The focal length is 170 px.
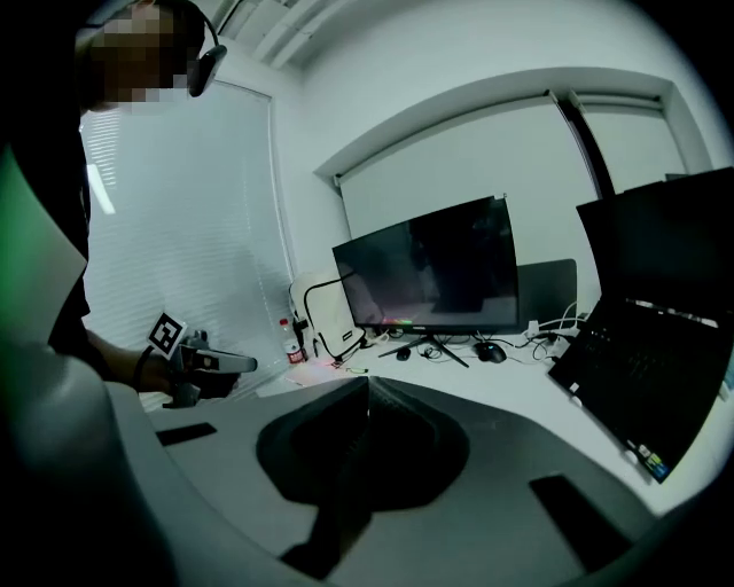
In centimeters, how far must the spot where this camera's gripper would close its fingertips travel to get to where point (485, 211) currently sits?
47.4

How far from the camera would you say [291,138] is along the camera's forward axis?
2.639 ft

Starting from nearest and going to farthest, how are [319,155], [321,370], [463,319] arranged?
[463,319]
[321,370]
[319,155]

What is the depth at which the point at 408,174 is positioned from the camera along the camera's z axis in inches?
30.57

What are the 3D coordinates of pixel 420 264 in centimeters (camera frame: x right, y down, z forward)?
(15.6, -8.3, 51.6)

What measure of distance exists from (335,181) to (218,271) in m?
0.882

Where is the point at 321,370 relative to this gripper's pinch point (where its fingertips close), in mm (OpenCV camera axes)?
(-167, 238, 483)

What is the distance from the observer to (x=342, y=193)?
1.032 m

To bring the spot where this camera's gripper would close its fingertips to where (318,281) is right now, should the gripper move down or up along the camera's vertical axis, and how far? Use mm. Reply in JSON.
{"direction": "up", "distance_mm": 93}

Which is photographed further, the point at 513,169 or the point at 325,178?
the point at 325,178

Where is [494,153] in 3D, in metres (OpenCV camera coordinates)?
(0.543, -0.599, 0.531)

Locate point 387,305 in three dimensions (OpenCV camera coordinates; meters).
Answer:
(0.066, 0.053, 0.636)

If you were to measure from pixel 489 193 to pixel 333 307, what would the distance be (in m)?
0.826

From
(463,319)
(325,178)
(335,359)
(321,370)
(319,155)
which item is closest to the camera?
(463,319)

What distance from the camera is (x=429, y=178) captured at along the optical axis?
726mm

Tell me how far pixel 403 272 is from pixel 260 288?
602 mm

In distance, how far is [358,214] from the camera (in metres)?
1.004

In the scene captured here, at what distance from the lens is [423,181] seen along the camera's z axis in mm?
746

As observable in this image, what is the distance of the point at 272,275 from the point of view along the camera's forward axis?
739 mm

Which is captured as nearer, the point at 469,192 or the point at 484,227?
the point at 484,227

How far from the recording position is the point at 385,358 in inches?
25.18

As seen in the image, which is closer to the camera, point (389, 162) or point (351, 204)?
point (389, 162)

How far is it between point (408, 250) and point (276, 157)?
89.2cm

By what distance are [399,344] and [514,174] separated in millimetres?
881

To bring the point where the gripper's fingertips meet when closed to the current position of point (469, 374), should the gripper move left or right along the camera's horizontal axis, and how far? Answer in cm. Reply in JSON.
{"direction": "right", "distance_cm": 29.3}

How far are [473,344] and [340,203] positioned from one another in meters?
1.122

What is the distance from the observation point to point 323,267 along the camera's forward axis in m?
0.947
